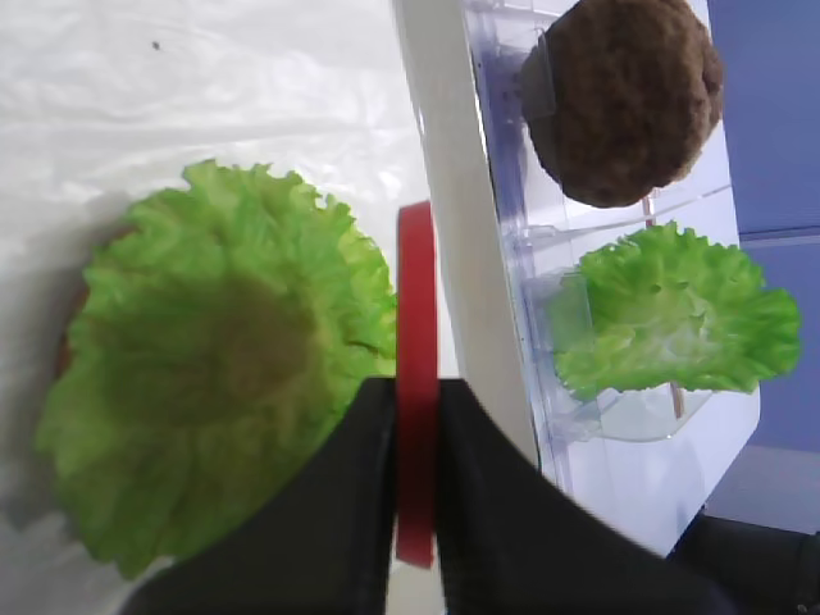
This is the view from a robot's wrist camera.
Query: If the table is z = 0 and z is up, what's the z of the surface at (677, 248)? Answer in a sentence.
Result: The surface at (677, 248) is 2.6 inches above the table.
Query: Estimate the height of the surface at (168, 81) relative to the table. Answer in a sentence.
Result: Measured up from the table, the surface at (168, 81) is at 0.0 inches.
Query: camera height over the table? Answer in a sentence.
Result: The camera is 6.9 inches above the table.
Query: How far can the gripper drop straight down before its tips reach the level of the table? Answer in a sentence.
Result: To bring its tips level with the table, the hand must descend 3.6 inches.
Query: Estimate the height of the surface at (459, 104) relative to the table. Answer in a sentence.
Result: Relative to the table, the height of the surface at (459, 104) is 0.7 inches.
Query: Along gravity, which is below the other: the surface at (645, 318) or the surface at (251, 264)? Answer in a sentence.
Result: The one that's lower is the surface at (251, 264).
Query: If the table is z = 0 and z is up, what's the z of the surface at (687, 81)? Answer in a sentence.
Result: The surface at (687, 81) is 3.6 inches above the table.
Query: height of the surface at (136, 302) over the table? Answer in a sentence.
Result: The surface at (136, 302) is 1.0 inches above the table.
